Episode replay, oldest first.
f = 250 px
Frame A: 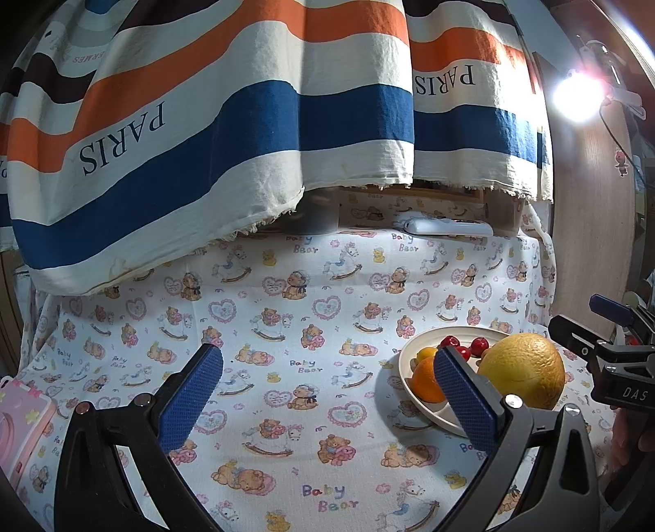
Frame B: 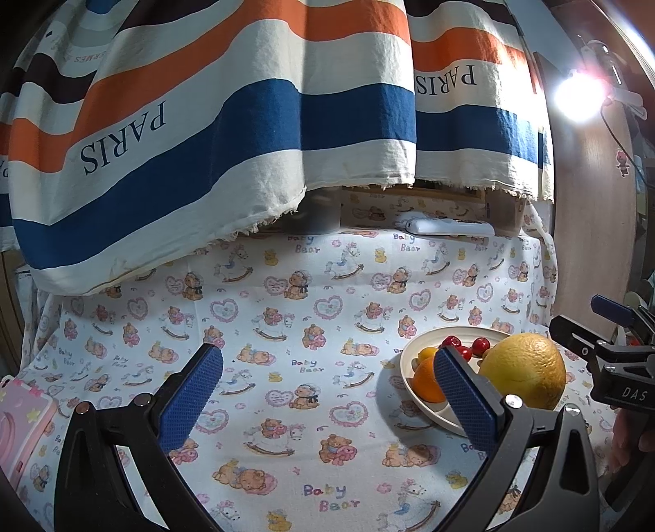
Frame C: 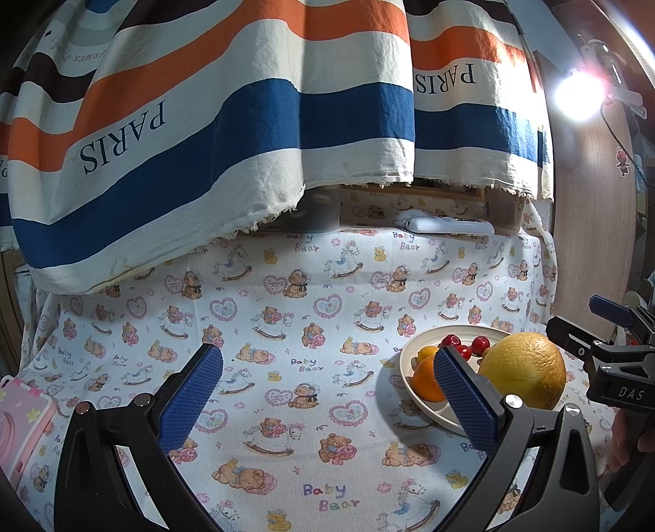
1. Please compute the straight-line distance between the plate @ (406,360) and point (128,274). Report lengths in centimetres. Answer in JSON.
{"estimate_cm": 30.7}
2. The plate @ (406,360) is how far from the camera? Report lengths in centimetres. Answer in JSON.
{"estimate_cm": 24.8}
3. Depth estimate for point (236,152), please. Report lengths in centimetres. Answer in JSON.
{"estimate_cm": 16.3}
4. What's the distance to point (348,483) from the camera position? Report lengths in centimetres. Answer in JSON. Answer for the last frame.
{"estimate_cm": 13.4}
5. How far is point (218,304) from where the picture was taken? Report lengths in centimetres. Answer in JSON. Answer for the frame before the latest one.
{"estimate_cm": 28.9}
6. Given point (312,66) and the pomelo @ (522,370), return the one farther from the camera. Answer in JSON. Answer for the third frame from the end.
{"estimate": "point (312,66)"}
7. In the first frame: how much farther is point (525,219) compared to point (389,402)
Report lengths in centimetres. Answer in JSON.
{"estimate_cm": 17.0}
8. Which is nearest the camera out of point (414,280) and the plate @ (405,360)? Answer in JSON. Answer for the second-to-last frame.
{"estimate": "plate @ (405,360)"}
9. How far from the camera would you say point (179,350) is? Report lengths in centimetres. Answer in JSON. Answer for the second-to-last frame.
{"estimate_cm": 27.7}
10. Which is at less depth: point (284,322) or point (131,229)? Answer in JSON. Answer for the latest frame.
{"estimate": "point (131,229)"}
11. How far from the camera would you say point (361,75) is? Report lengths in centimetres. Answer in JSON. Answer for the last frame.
{"estimate_cm": 19.9}
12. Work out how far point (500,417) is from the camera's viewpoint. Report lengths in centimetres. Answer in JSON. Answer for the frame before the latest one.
{"estimate_cm": 5.3}
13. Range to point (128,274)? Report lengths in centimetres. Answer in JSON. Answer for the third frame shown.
{"estimate_cm": 19.9}
